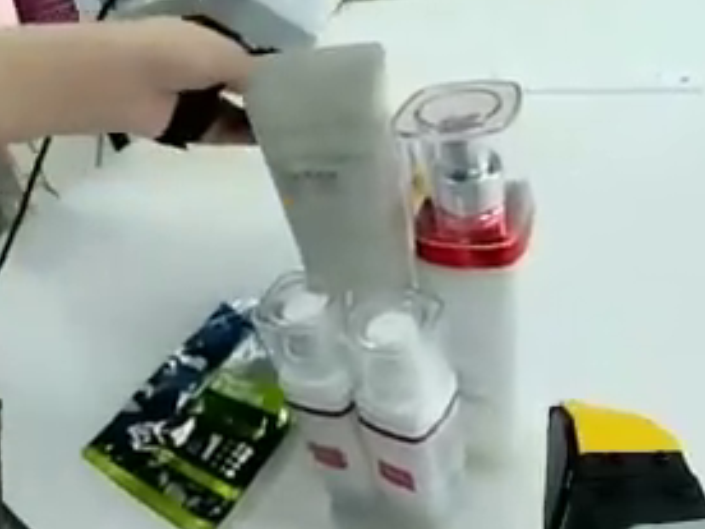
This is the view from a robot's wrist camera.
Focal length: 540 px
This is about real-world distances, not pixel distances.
Distance, the point at x=601, y=261 to the point at x=323, y=244?
0.210 meters
From the camera, how far is the point at x=323, y=244?
0.206 meters
From where the camera sits, does the point at x=601, y=261 lie nearer than the point at x=26, y=62?
no
Say the depth of the point at x=318, y=251.
0.211 meters
Give the depth of the point at x=37, y=520 relative to the camera.
0.243 meters
how much deeper in the frame is the point at x=116, y=238 than the point at x=62, y=116
0.272 meters
